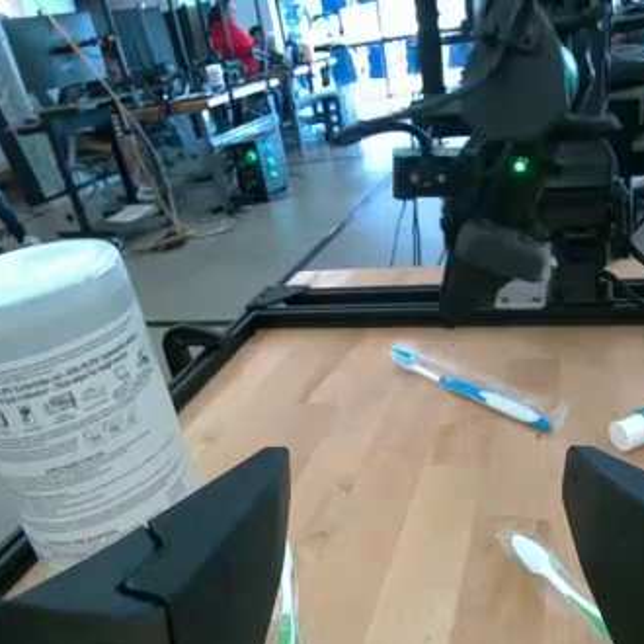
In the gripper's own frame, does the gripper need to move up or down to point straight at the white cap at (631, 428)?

Go down.

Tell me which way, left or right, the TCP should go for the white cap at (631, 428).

Right, as far as I can tell.

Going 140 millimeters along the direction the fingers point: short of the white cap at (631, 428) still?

Yep

